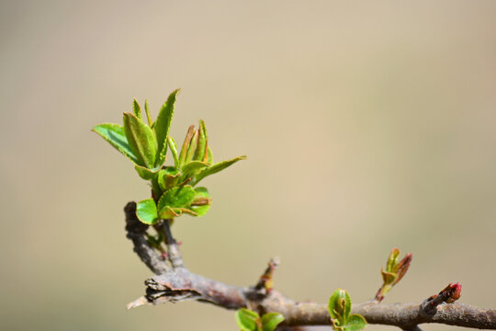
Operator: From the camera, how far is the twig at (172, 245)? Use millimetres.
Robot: 178
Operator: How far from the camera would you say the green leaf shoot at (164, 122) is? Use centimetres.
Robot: 16
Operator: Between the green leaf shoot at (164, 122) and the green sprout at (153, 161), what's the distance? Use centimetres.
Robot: 1
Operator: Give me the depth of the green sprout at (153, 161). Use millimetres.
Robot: 161
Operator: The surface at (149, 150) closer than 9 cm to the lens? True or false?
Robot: false
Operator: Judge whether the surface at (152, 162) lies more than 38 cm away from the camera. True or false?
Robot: false
